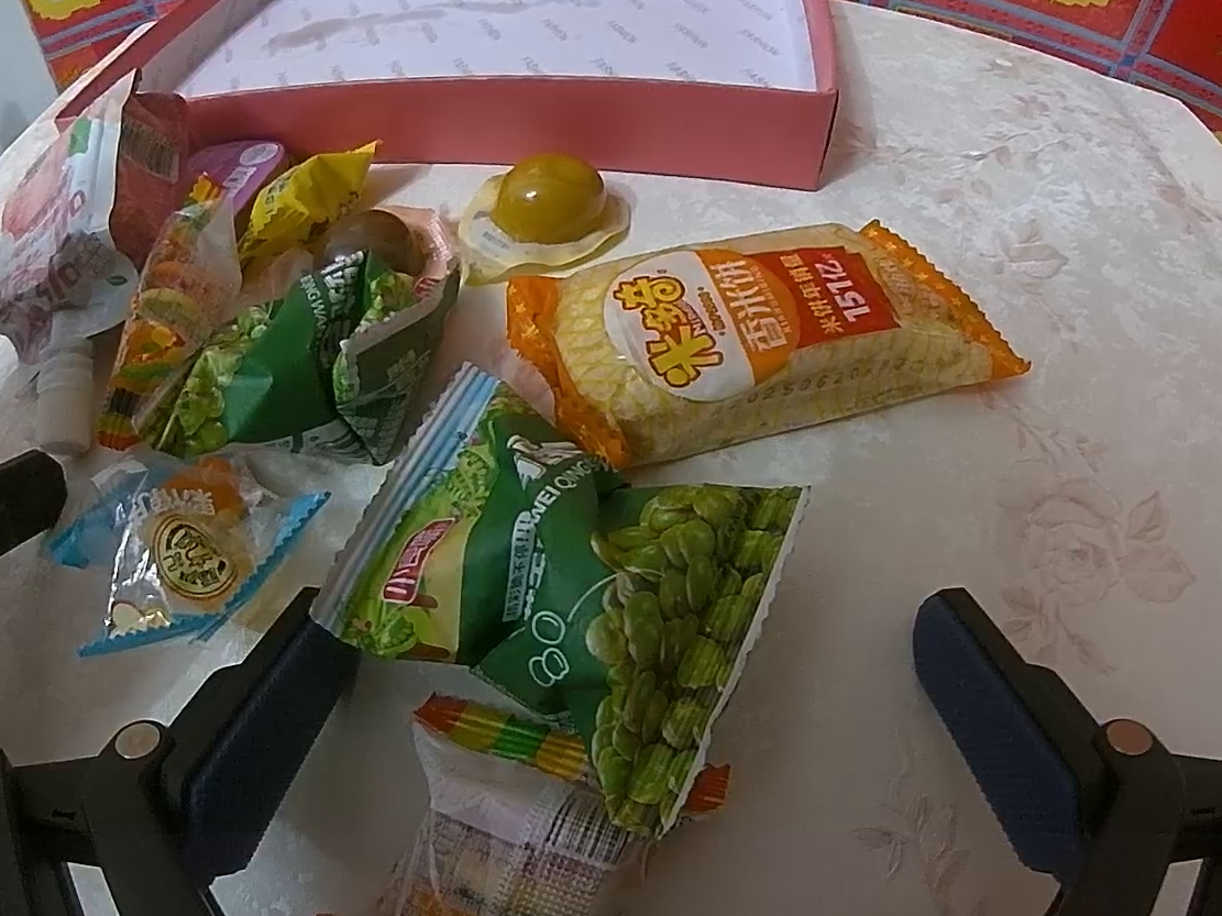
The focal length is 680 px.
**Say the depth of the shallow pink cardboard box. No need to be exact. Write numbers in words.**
twenty-three centimetres

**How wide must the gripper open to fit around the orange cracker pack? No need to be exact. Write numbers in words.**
four centimetres

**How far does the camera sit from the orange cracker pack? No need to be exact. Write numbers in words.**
twelve centimetres

